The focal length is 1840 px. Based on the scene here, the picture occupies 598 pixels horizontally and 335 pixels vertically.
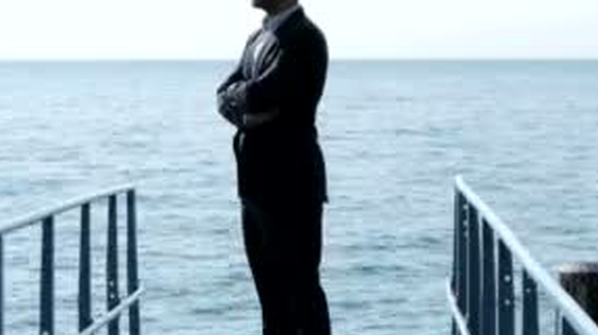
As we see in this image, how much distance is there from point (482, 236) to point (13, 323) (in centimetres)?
1826

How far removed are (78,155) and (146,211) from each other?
79.3ft

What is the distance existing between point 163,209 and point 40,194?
262 inches

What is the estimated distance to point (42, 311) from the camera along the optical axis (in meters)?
6.75

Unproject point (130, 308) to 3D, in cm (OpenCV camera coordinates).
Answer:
(-82, 69, 888)

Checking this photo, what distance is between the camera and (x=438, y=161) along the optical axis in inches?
2435

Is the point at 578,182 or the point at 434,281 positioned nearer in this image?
the point at 434,281

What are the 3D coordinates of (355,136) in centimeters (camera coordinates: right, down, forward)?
(242, -134, 7919)

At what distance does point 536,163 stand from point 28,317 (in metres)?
37.7

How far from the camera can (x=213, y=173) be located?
5598 cm

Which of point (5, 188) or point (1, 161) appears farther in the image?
point (1, 161)

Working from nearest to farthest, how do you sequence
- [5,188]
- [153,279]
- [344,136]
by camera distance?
[153,279]
[5,188]
[344,136]

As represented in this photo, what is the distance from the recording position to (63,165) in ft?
198

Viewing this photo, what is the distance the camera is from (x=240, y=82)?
281 inches

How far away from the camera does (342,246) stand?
34.7 metres

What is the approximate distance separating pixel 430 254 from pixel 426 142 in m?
40.4

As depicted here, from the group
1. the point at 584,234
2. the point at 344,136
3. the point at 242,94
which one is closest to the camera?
the point at 242,94

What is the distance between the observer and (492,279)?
6459 mm

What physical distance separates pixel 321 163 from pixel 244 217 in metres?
0.38

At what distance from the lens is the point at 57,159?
64.2m

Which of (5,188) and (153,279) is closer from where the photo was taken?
(153,279)

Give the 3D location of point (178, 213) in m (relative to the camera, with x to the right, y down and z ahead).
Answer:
(-2.74, 1.04, 41.66)

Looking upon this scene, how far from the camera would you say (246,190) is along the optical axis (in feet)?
23.3
